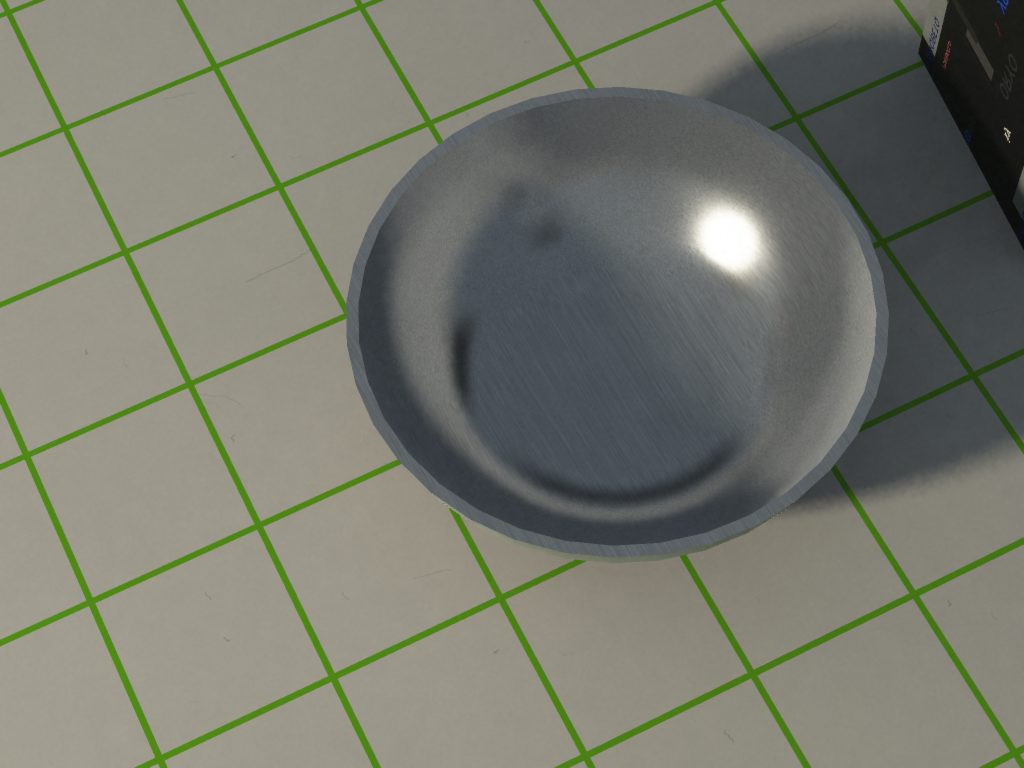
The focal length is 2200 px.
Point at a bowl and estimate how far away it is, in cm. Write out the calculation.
Location: (617, 323)
Edge pixels: (346, 325), (887, 325)
Apparent size = 887 - 346 = 541 px
Actual size ≈ 13.1 cm
Distance = focal length · actual size / apparent size = 2200 · 13.1 / 541 = 53.3 cm
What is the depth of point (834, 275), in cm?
55.4
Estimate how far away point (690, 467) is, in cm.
55.7
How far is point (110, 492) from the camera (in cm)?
56.3
